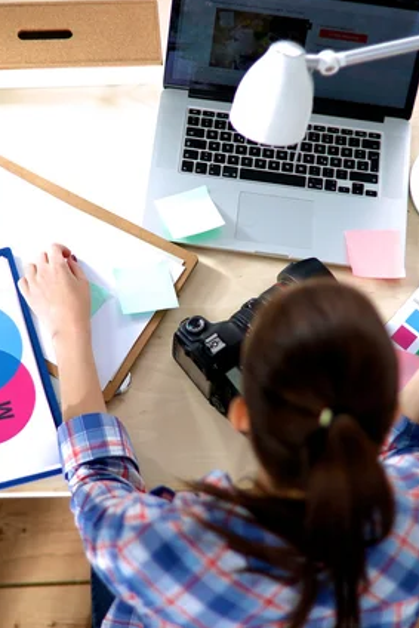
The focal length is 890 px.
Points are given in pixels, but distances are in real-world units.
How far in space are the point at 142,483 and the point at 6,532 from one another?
594 millimetres

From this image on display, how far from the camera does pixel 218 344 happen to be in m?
1.04

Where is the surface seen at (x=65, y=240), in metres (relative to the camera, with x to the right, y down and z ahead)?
(-0.19, -0.10, 1.15)

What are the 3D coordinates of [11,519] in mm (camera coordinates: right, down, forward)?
(-341, 352, 1522)

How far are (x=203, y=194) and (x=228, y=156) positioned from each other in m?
0.07

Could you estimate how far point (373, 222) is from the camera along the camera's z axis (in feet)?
3.96

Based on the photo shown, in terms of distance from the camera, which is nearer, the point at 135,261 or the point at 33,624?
the point at 135,261

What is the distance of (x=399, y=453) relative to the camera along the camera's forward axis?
1.03 meters

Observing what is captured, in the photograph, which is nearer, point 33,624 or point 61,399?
point 61,399

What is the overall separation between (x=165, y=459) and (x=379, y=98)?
580mm

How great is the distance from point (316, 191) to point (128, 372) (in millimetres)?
367

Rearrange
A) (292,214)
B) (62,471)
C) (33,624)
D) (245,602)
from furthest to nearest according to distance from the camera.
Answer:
(33,624)
(292,214)
(62,471)
(245,602)

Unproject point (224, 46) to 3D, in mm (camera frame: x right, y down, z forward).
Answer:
(20, -359, 1183)

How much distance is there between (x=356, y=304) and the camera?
76 centimetres

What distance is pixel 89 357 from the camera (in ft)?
3.45

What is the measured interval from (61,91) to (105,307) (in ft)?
1.17

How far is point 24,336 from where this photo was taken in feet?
3.54

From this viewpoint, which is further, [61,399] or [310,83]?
[61,399]

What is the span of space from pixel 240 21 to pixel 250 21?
0.01 m

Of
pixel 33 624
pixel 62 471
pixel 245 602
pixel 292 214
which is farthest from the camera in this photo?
pixel 33 624

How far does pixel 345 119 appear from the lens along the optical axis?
125 centimetres

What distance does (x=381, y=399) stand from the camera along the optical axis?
742 millimetres

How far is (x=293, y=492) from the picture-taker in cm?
78
